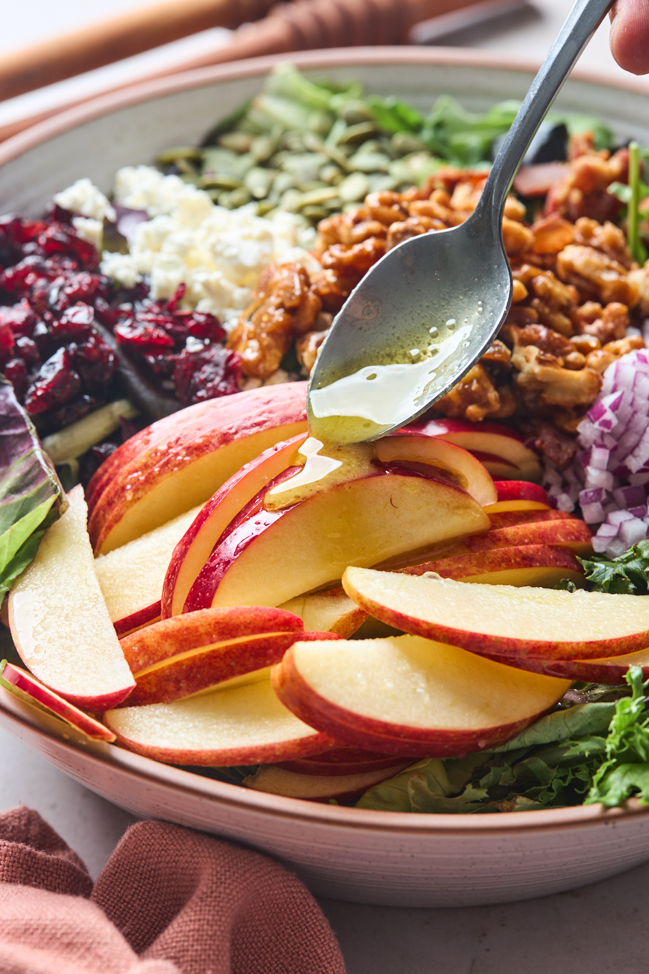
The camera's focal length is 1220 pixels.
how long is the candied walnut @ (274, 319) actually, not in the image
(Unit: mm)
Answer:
close to 30 millimetres
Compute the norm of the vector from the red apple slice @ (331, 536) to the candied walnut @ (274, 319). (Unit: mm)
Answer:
About 74 millimetres.
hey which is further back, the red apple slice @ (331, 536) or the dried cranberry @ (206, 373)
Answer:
That's the dried cranberry.
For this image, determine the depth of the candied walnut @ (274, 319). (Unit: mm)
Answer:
Roughly 302 millimetres from the viewpoint.
